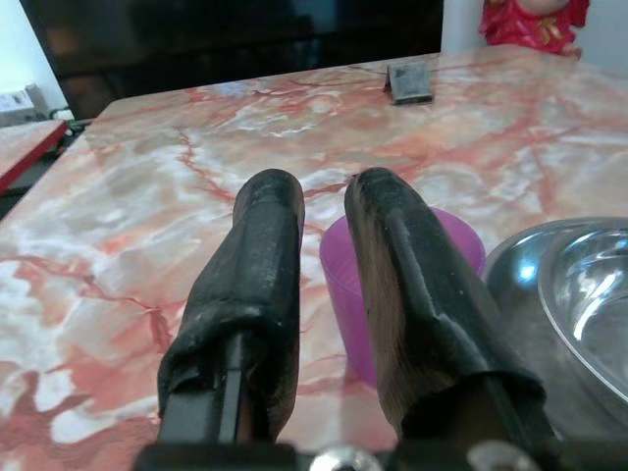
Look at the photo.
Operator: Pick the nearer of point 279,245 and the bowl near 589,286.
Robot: point 279,245
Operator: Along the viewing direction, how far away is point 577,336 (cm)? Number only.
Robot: 21.9
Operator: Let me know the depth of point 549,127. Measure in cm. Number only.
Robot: 47.3
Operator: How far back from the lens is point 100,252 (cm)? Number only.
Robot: 35.2
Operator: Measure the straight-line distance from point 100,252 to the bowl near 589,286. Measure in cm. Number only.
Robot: 37.2
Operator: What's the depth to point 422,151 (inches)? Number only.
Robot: 17.7
